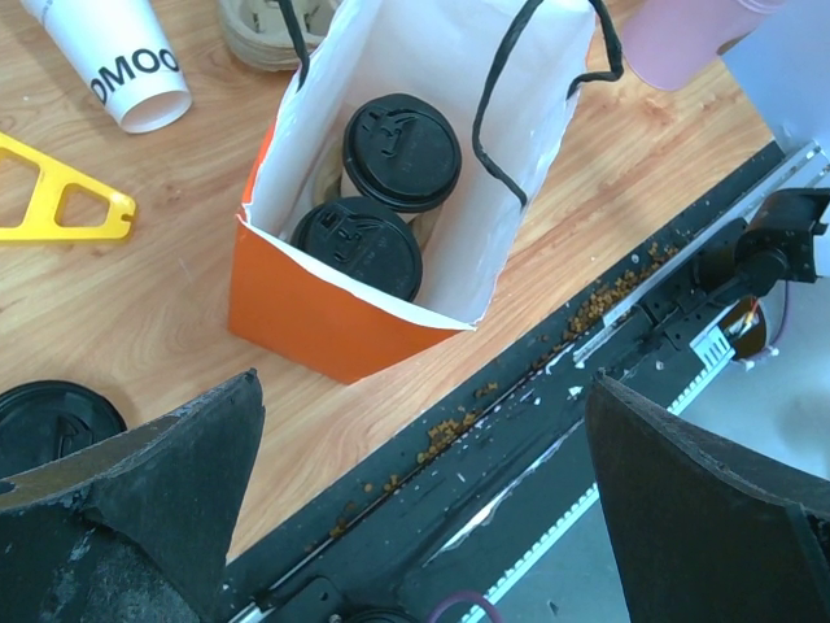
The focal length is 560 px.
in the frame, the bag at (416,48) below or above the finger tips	Above.
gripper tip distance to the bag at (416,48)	31.1 cm.
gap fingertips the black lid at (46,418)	33.2 cm.
